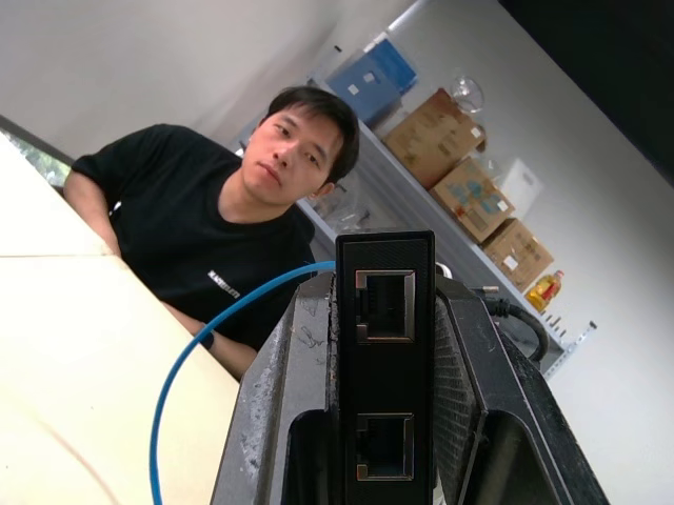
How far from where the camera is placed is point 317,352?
6.7cm

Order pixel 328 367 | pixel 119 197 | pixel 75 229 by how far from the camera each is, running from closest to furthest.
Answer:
pixel 328 367, pixel 75 229, pixel 119 197

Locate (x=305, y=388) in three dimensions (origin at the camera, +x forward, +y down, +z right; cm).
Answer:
(6.2, 2.0, -0.5)

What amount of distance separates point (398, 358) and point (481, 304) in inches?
0.74

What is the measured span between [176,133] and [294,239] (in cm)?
33.4

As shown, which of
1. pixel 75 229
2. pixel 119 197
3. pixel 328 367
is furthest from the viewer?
pixel 119 197

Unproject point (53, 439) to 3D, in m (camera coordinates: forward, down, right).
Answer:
(0.280, 0.127, -0.194)

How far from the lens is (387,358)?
8.1 centimetres

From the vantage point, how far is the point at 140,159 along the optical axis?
33.49 inches

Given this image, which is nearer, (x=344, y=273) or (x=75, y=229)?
(x=344, y=273)

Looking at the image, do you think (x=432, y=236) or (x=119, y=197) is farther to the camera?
(x=119, y=197)

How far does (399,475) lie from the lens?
0.251 feet

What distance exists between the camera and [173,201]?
844 mm

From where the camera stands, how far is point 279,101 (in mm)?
791

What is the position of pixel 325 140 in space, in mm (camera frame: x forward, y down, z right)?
(775, -213, -21)

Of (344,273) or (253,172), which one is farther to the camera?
(253,172)

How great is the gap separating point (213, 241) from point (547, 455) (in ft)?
2.762

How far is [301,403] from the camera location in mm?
60

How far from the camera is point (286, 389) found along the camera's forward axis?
0.062m

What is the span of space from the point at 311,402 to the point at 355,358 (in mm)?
22

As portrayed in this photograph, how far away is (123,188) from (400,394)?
3.004 ft

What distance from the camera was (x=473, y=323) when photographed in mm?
72

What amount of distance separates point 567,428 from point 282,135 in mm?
758
